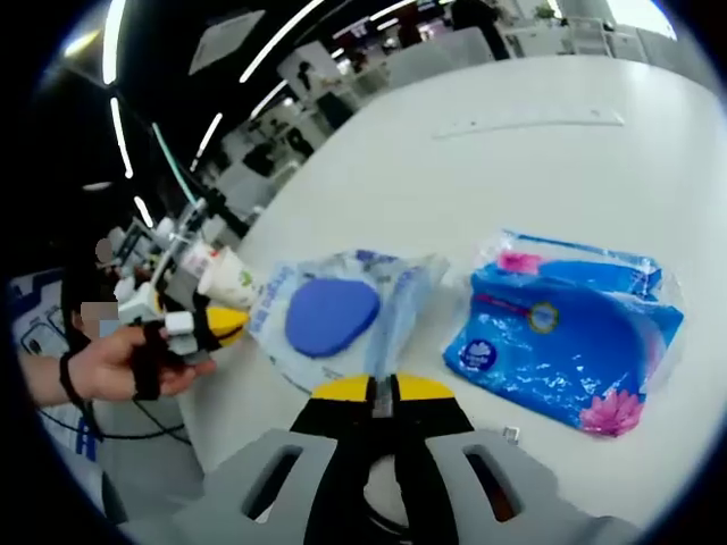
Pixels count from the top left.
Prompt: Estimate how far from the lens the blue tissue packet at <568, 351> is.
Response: 92 mm from the camera.

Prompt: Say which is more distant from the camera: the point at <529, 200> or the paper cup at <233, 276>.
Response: The paper cup at <233, 276> is more distant.

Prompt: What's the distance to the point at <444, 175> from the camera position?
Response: The point at <444, 175> sits about 255 mm away.

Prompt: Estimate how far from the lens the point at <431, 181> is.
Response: It's about 263 mm away.

